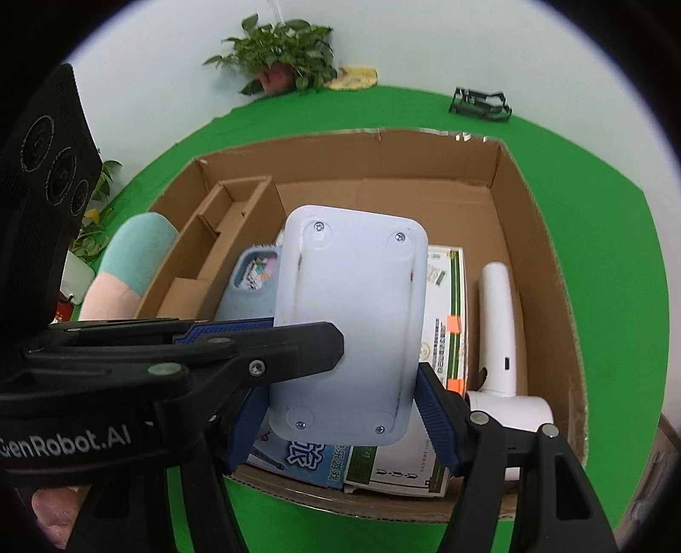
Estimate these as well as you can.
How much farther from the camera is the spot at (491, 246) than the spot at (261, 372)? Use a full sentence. Depth-wise, the spot at (491, 246) exceeds the spot at (261, 372) by 16.4 centimetres.
